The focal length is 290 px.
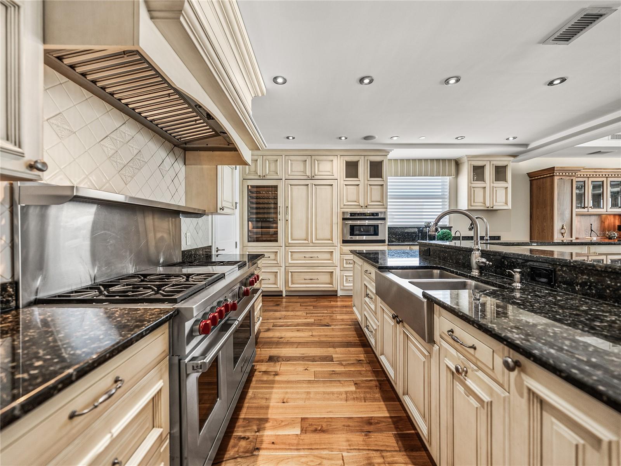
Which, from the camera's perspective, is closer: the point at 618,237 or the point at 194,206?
the point at 194,206

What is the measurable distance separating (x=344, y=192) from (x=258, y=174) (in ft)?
4.71

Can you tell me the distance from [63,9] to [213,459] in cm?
182

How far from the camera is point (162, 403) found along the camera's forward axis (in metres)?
0.93

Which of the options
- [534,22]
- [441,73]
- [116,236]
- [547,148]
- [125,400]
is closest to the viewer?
[125,400]

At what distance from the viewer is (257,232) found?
469 centimetres

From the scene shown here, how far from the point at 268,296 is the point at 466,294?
3832mm

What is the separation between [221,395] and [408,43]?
254 cm

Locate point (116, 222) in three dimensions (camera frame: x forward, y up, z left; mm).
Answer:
(1557, 58, 1055)

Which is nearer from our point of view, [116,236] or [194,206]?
[116,236]

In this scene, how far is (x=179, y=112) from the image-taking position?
5.47 ft

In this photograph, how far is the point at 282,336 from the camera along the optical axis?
296 cm

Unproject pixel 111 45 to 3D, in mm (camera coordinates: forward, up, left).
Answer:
(866, 566, 601)

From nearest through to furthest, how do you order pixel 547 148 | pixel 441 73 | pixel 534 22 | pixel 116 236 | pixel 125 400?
pixel 125 400 → pixel 116 236 → pixel 534 22 → pixel 441 73 → pixel 547 148

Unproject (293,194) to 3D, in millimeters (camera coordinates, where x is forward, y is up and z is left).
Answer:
(4660, 622, 275)

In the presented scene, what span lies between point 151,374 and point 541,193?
260 inches

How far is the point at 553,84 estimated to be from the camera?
271 centimetres

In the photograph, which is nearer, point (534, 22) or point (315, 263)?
point (534, 22)

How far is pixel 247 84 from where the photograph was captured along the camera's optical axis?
7.64 feet

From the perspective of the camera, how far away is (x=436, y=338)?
1224mm

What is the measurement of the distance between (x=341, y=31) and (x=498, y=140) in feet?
12.2

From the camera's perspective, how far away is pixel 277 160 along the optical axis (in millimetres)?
4684

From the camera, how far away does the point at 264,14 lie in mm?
1781
